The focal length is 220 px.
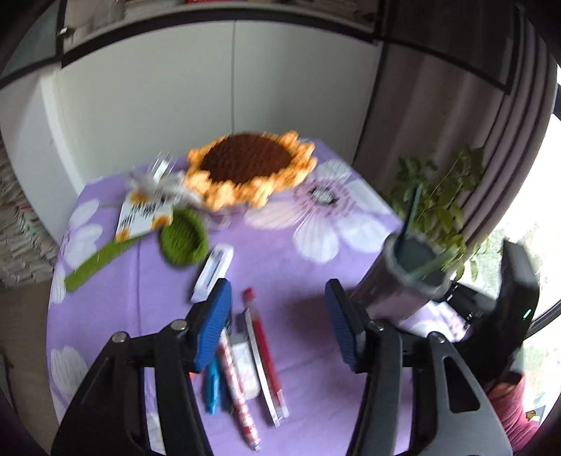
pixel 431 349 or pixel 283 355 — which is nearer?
pixel 431 349

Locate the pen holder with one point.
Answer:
[414,276]

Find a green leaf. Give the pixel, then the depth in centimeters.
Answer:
(182, 241), 24.8 centimeters

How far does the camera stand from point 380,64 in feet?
1.970

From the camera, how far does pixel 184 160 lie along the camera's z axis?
1.304 ft

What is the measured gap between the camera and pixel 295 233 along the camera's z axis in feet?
0.965

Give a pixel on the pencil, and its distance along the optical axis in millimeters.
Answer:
(412, 207), 152 millimeters

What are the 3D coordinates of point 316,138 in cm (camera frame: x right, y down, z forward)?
(13.1, -34.7, 76.2)

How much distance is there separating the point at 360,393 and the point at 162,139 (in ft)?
2.343

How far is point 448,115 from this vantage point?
462mm

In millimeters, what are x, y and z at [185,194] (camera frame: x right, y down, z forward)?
(-119, -43, 246)

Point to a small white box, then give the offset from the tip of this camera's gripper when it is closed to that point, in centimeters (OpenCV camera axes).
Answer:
[214,272], offset (-7.4, 1.3, 9.6)

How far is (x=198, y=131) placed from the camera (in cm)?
56.4

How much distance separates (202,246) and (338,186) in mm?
261

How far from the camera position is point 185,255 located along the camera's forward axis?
23.4cm

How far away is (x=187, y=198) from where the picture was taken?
0.817ft

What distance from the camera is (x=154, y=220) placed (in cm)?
24.0

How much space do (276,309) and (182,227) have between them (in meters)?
0.154

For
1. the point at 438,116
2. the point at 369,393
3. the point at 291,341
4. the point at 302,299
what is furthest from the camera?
the point at 438,116

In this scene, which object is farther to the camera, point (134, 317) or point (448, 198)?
point (448, 198)

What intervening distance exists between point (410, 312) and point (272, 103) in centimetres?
65.8

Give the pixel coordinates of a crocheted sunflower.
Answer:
(249,164)
